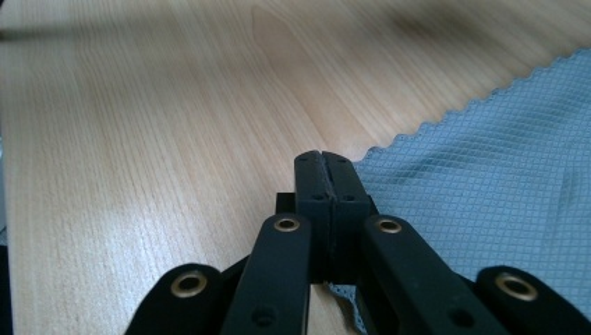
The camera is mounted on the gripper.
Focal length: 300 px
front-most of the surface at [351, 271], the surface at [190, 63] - The surface at [351, 271].
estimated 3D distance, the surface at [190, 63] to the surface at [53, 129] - 7.0 cm.
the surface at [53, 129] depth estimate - 13.5 cm.
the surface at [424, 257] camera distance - 6.0 cm.
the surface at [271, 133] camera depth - 14.2 cm.
